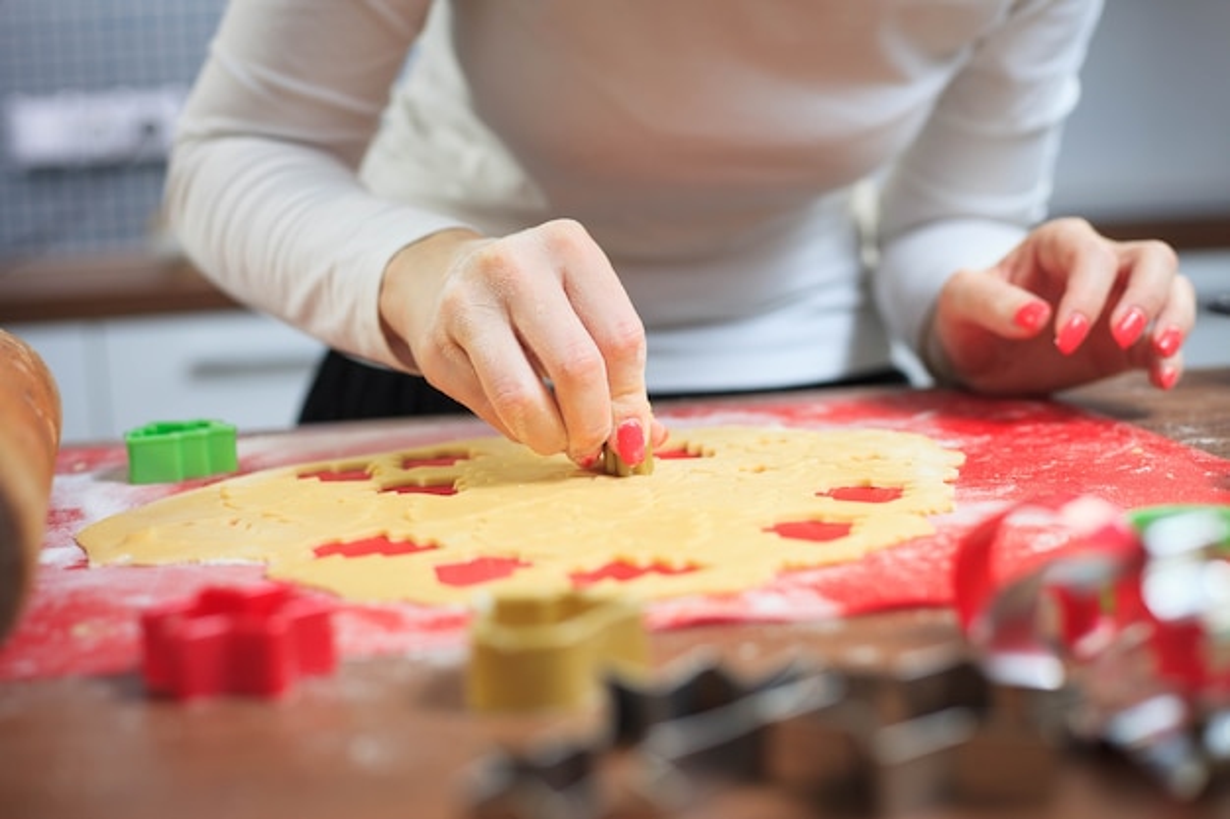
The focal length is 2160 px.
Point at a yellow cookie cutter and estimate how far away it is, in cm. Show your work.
Pixel: (551, 649)
Endpoints: (470, 664), (645, 631)
Apparent span = √((645 − 470)² + (664 − 631)²) = 178 px
True span ≈ 5.8 cm
Distance = focal length × true span ÷ apparent span = 2160 × 5.8 ÷ 178 = 70.4 cm
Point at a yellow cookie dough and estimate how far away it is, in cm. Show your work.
Pixel: (551, 513)
Endpoints: (79, 537), (951, 490)
Apparent span = √((951 − 79)² + (537 − 490)²) = 873 px
True span ≈ 37.7 cm
Distance = focal length × true span ÷ apparent span = 2160 × 37.7 ÷ 873 = 93.3 cm
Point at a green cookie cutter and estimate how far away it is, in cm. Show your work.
Pixel: (181, 450)
Endpoints: (128, 456), (234, 444)
Apparent span = √((234 − 128)² + (456 − 444)²) = 107 px
True span ≈ 5.3 cm
Distance = focal length × true span ÷ apparent span = 2160 × 5.3 ÷ 107 = 107.0 cm
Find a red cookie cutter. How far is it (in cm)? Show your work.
Pixel: (236, 643)
Endpoints: (144, 653), (331, 631)
Apparent span = √((331 − 144)² + (653 − 631)²) = 188 px
True span ≈ 6.3 cm
Distance = focal length × true span ÷ apparent span = 2160 × 6.3 ÷ 188 = 72.4 cm
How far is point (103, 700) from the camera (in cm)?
72.8
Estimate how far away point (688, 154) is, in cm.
122.7
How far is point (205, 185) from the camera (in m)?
1.196
